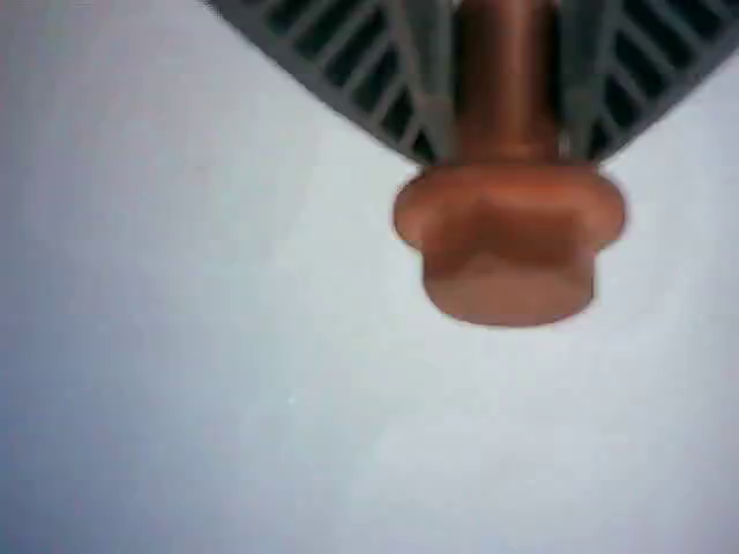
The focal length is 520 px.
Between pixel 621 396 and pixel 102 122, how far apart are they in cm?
24.3

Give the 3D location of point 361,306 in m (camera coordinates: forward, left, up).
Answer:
(0.221, 0.003, -0.012)

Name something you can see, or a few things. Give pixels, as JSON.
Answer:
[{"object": "copper bolt", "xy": [508, 242]}]

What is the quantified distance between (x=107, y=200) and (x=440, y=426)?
0.563ft

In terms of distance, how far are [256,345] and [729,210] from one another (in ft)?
0.65

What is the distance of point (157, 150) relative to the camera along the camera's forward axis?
0.20m

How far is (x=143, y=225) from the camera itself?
0.21 metres

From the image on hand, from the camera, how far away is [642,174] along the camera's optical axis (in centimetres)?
19.8

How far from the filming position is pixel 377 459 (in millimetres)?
247

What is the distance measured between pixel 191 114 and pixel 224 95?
0.01 meters

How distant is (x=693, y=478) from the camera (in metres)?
0.24

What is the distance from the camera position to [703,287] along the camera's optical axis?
0.21 metres

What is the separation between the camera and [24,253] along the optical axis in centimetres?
21.8

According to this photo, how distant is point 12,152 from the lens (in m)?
0.21

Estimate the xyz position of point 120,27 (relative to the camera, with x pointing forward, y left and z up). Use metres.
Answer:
(0.188, 0.089, 0.090)
